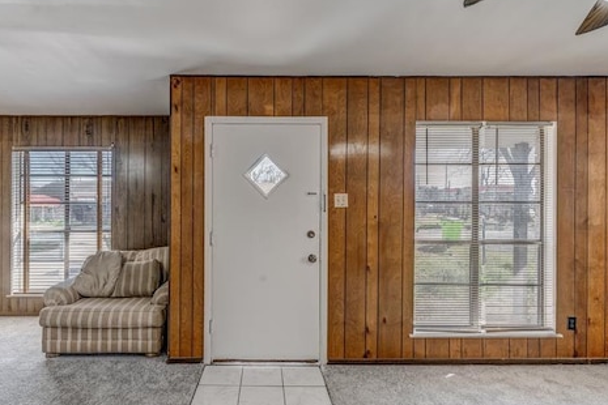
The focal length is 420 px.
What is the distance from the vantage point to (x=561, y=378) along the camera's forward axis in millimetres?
3464

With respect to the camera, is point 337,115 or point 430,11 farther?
point 337,115

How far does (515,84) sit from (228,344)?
3.26m

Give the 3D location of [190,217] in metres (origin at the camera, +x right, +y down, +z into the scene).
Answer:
(-0.96, 0.13, 3.47)

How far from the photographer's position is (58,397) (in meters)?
2.80

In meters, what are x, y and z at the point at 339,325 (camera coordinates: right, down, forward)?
(0.29, 1.04, 3.59)

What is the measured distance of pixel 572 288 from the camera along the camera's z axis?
3766 millimetres

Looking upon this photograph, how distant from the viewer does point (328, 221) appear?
3583 millimetres

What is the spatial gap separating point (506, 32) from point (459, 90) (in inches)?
37.3

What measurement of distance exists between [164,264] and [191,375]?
153 cm

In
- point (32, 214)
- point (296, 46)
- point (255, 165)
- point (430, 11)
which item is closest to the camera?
point (430, 11)

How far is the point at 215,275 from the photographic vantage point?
3482mm

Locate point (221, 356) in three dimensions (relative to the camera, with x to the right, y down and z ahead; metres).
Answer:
(-0.69, 1.28, 3.48)

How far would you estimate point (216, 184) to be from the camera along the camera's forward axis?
3.48 meters

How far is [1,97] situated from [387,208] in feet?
12.8

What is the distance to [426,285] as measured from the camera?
3.67 metres

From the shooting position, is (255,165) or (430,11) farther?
(255,165)

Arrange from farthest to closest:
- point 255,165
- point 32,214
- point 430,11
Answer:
point 32,214
point 255,165
point 430,11

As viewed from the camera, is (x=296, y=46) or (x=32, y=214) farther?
(x=32, y=214)

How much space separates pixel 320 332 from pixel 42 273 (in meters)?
3.52

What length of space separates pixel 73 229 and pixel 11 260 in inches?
33.1

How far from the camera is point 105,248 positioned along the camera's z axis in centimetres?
488

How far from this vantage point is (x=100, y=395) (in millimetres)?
2854
